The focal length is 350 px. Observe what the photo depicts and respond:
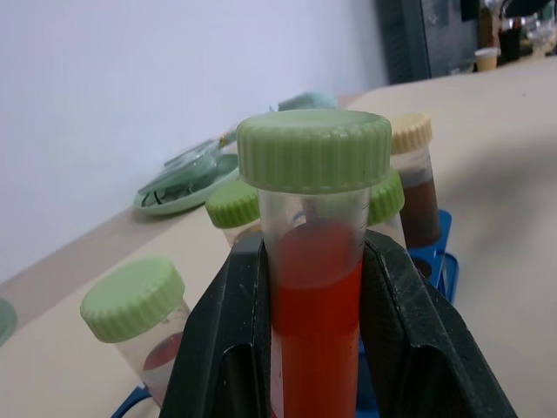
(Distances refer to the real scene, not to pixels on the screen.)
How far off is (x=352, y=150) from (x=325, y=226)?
1.7 centimetres

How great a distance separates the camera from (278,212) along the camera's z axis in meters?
0.070

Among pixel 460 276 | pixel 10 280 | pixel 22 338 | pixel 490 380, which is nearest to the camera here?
pixel 490 380

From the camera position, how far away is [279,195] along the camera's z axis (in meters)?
0.068

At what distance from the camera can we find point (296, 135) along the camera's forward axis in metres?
0.059

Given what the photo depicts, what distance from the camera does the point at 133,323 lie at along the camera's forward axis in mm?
113

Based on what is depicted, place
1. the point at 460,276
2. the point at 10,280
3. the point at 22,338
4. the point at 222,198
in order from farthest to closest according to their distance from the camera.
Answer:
the point at 10,280 → the point at 22,338 → the point at 460,276 → the point at 222,198

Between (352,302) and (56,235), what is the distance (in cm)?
60.8

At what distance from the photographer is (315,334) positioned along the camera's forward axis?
80 millimetres

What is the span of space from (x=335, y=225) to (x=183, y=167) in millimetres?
494

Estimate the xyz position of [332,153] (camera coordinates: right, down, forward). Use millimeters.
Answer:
(9, -10, 59)

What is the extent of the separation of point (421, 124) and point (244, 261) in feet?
0.446

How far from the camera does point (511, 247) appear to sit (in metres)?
0.236

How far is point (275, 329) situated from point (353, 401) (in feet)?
0.113

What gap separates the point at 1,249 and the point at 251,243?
585 mm

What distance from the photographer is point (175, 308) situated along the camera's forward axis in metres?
0.125

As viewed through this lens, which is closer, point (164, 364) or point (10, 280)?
point (164, 364)

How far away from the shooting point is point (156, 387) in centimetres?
13.0

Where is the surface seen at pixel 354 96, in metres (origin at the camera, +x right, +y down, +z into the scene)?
(0.190, -0.284, 0.854)

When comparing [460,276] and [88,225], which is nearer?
[460,276]

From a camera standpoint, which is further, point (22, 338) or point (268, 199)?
point (22, 338)

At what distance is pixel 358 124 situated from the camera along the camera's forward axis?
6.1cm

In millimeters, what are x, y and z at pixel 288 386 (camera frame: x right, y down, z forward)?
(3, 46, 89)
